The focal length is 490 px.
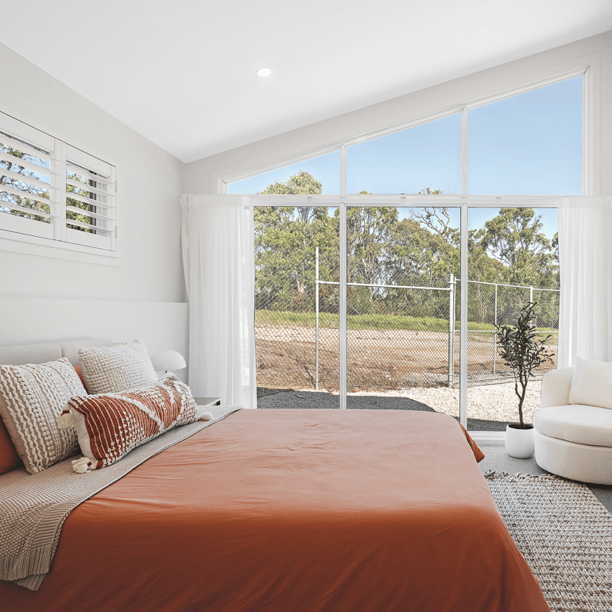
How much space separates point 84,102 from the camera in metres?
3.20

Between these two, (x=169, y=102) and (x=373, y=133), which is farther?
(x=373, y=133)

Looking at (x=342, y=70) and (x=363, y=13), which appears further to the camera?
(x=342, y=70)

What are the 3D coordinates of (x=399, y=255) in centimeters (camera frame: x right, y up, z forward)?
(88, 48, 465)

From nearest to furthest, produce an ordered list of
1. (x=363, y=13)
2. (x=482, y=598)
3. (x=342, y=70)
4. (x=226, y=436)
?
1. (x=482, y=598)
2. (x=226, y=436)
3. (x=363, y=13)
4. (x=342, y=70)

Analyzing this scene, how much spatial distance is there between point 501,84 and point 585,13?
2.59 feet

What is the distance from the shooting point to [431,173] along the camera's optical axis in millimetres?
4613

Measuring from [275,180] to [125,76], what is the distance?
1.87m

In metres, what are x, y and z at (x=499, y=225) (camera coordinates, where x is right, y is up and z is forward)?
(1.81, 0.75, 4.62)

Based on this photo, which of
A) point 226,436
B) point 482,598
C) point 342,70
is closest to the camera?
point 482,598

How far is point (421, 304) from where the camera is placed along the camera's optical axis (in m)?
4.62

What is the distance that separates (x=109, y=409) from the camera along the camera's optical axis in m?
2.03

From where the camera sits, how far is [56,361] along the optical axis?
232 cm

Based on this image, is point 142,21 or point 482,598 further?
point 142,21

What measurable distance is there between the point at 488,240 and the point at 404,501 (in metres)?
3.58

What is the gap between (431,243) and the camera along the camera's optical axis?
4652 millimetres

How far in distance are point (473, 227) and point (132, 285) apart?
308 centimetres

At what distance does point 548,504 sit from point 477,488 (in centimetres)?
174

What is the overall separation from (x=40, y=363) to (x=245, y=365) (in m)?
2.31

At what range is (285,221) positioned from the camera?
4.73 m

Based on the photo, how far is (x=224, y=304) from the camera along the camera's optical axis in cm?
456

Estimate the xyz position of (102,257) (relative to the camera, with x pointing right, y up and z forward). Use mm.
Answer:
(-1386, 334, 3369)

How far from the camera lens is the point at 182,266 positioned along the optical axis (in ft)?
15.4
